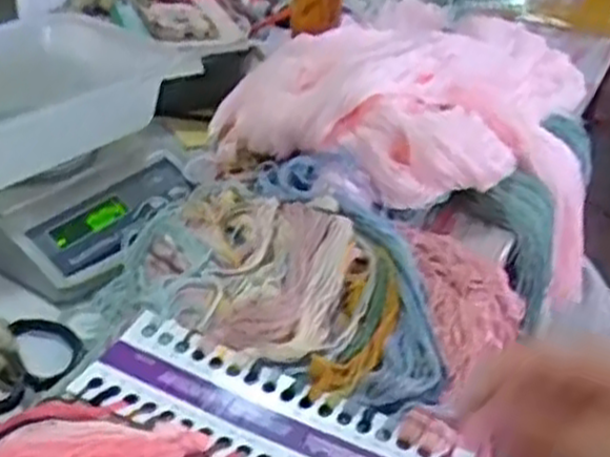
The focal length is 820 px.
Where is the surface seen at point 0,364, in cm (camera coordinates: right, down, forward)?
(-21.6, 9.6, 58.2)

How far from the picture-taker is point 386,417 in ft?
1.677

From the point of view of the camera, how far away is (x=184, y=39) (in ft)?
2.992

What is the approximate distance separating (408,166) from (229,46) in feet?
0.990

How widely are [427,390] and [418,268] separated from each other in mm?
138

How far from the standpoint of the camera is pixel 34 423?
47.9 cm

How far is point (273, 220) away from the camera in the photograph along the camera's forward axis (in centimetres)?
66.0

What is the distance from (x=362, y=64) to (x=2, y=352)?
0.394 metres

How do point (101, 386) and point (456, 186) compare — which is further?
point (456, 186)

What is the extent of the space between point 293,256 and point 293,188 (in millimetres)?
101

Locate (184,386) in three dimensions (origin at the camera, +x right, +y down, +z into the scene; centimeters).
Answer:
(-7.7, 10.1, 52.5)

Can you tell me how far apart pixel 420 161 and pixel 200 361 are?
0.287 meters

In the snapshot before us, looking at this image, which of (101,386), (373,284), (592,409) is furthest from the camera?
(373,284)

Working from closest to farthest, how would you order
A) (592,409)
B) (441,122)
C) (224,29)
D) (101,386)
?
(592,409) → (101,386) → (441,122) → (224,29)

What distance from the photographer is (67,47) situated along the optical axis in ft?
2.650

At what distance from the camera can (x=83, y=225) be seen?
2.315ft

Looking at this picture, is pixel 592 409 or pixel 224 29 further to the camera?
pixel 224 29

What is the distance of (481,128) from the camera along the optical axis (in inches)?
28.42

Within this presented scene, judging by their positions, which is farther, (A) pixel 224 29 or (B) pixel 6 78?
(A) pixel 224 29

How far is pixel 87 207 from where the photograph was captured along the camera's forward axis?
712 millimetres

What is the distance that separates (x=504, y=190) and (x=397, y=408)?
343 millimetres

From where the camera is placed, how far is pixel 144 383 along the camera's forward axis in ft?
1.700

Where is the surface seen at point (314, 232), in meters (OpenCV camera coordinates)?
(0.008, 0.003, 0.650)
